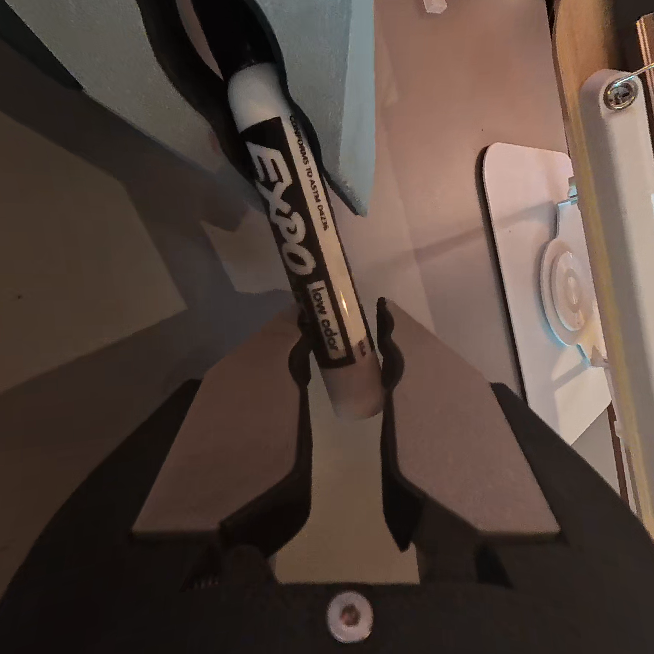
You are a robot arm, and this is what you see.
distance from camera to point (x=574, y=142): 17.9 cm
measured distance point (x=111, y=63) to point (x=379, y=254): 13.1 cm
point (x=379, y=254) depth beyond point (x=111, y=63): 10.9 cm
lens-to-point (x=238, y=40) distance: 9.4 cm
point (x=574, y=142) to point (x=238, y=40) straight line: 15.9 cm
